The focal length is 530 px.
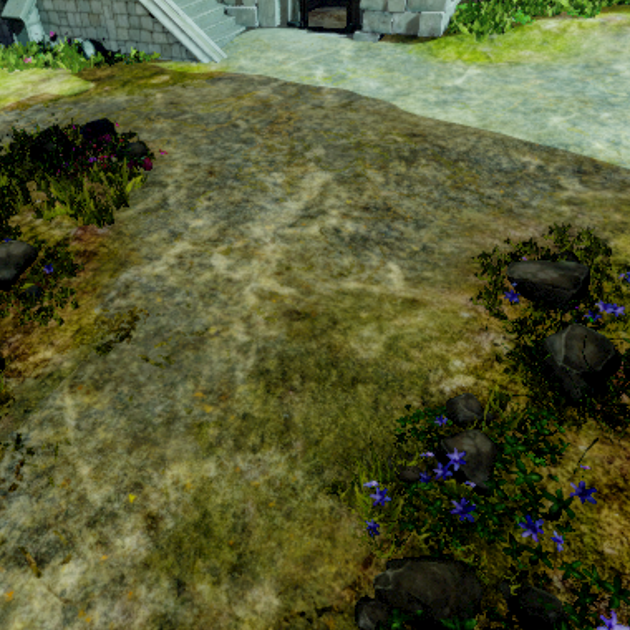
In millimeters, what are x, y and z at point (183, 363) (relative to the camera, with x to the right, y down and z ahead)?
(-1079, 378, 4223)

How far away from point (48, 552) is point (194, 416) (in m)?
1.23

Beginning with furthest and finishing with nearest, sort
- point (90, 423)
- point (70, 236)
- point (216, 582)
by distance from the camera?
point (70, 236) > point (90, 423) > point (216, 582)

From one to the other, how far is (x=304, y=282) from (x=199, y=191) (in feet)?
7.13

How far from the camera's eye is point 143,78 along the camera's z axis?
9.78 m

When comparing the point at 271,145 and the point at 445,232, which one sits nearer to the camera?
the point at 445,232

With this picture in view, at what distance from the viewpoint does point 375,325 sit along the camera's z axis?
465 cm

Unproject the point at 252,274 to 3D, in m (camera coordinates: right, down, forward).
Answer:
(-0.63, -0.41, 5.13)

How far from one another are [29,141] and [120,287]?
3951 millimetres

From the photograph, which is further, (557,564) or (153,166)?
(153,166)

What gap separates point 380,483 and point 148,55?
1056cm

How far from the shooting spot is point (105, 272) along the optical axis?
507cm

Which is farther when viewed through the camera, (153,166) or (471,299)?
(153,166)

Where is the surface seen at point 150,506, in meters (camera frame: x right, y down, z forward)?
(-1.05, 1.18, 3.34)

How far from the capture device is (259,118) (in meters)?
8.15

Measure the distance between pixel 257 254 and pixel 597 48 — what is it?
8.92 meters

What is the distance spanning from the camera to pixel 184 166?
686 cm

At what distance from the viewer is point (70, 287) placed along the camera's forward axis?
4882 mm

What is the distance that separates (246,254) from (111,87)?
6414 mm

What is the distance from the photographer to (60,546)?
3120 millimetres

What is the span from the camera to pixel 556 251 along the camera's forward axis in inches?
226

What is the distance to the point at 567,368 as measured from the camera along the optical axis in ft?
12.8

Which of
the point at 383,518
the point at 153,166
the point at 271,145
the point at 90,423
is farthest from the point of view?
the point at 271,145
